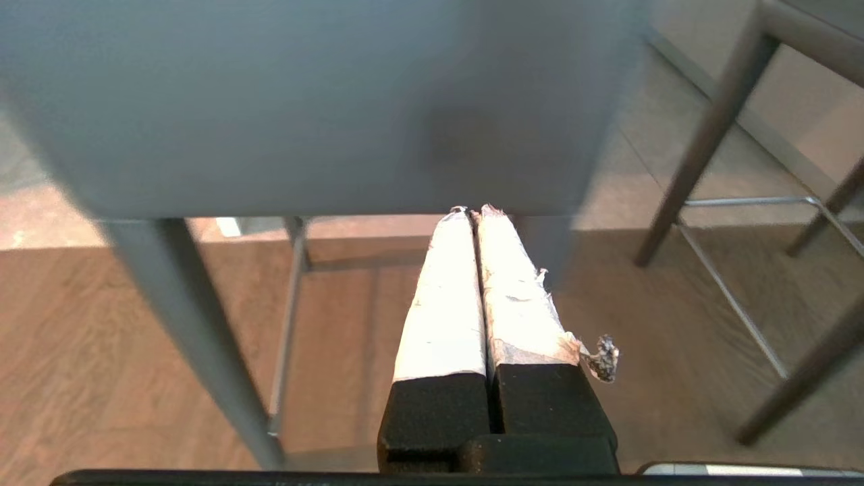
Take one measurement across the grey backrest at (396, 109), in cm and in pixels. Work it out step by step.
True span ≈ 35.4 cm
Edges: (13, 109), (613, 109)
Span in pixels = 613 − 13 = 600 px
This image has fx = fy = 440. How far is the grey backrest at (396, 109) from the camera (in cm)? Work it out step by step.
Distance from the camera = focal length × true span ÷ span in pixels = 440 × 35.4 ÷ 600 = 26.0 cm
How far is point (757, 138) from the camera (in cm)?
136.9
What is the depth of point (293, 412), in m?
0.769
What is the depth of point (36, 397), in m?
0.774
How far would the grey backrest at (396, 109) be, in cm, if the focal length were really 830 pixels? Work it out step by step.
Distance from the camera = focal length × true span ÷ span in pixels = 830 × 35.4 ÷ 600 = 49.0 cm
